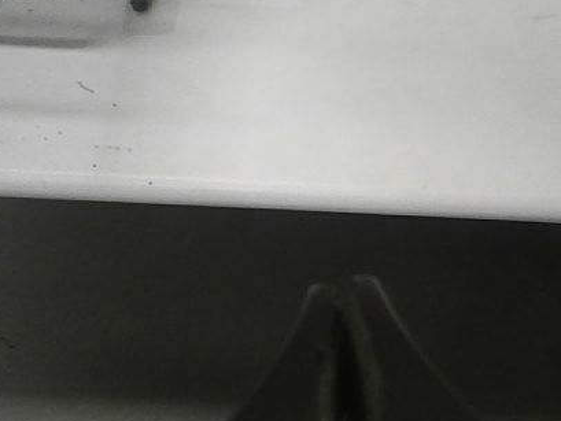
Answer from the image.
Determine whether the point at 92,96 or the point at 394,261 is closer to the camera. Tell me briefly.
Should be the point at 92,96.
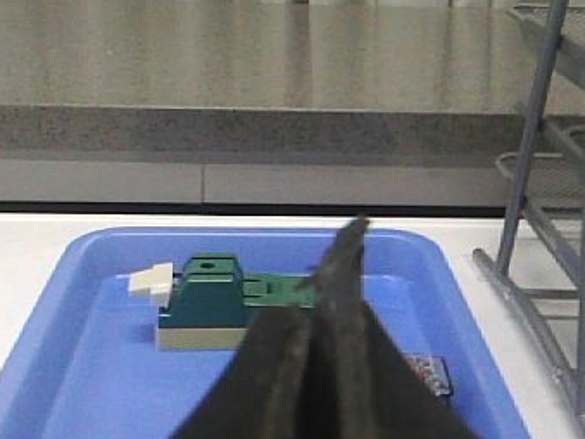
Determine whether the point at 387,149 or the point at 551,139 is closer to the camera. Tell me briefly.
Should be the point at 551,139.
